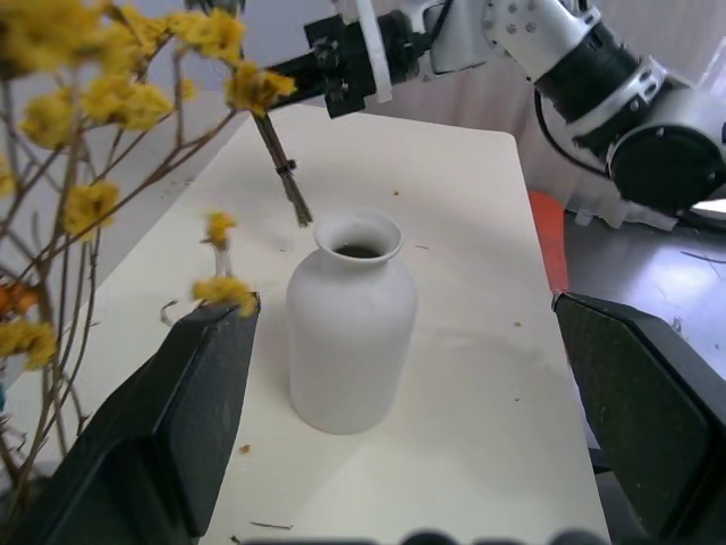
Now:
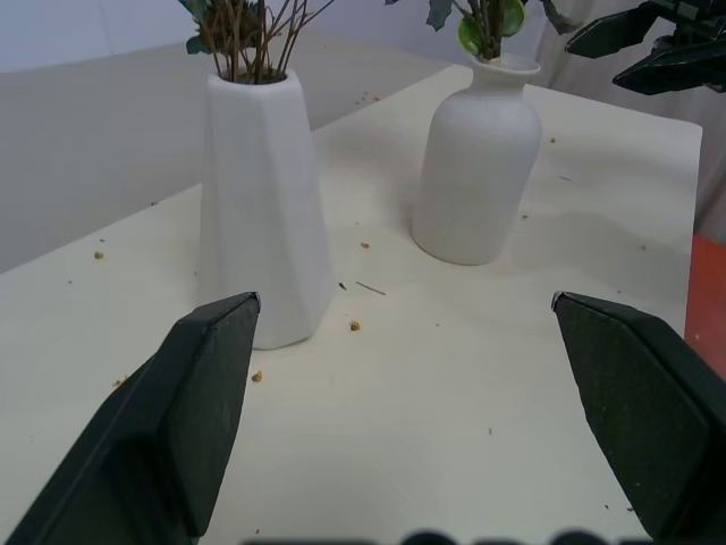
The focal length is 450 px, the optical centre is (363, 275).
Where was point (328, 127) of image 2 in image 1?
[141, 256]
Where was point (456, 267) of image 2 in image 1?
[349, 441]
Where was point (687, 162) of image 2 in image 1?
[515, 189]
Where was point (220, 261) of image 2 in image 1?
out of view
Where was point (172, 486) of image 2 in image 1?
on the gripper
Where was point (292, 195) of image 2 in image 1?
out of view
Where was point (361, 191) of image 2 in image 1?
hidden
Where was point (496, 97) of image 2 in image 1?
[349, 295]
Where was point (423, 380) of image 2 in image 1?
out of view
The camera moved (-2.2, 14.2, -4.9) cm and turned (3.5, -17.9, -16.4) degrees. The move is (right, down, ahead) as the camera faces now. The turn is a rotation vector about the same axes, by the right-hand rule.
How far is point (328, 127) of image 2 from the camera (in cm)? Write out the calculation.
In image 1: (141, 256)
Lens distortion: small
Without the rotation = (141, 256) rotated by (-3.5, 17.9, 16.4) degrees = (305, 247)
Parallax in y = 247 - 127 = 120 px
Pixels from centre = 247 - 275 = -28 px
Depth = (focal length · move down - pixels from centre · move ahead) / parallax = (450 · 14.2 - (-28) · (-4.9)) / 120 = (6390 - 137.2) / 120 = 6252.8 / 120 = 52.1 cm
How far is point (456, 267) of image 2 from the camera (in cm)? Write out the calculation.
In image 1: (349, 441)
Lens distortion: small
Without the rotation = (349, 441) rotated by (-3.5, 17.9, 16.4) degrees = (439, 486)
Parallax in y = 486 - 267 = 219 px
Pixels from centre = 486 - 275 = 211 px
Depth = (focal length · move down - pixels from centre · move ahead) / parallax = (450 · 14.2 - 211 · (-4.9)) / 219 = (6390 - (-1033.9)) / 219 = 7423.9 / 219 = 33.9 cm
